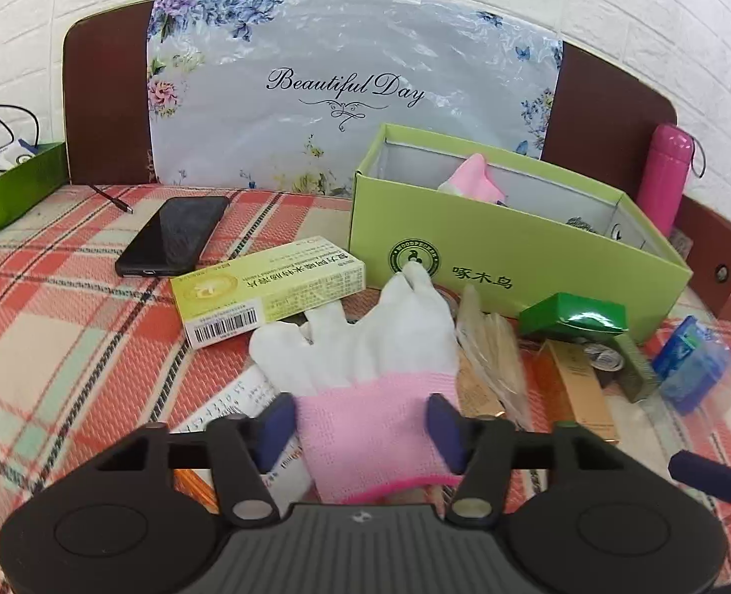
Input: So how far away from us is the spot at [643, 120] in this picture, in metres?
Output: 0.349 m
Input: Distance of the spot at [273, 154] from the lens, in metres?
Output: 0.408 m
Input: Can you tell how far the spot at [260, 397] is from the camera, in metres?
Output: 0.169 m
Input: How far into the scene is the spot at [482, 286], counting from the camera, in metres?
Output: 0.261 m
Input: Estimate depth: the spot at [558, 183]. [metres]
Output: 0.343 m
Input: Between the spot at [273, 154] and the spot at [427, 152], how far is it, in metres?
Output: 0.180 m
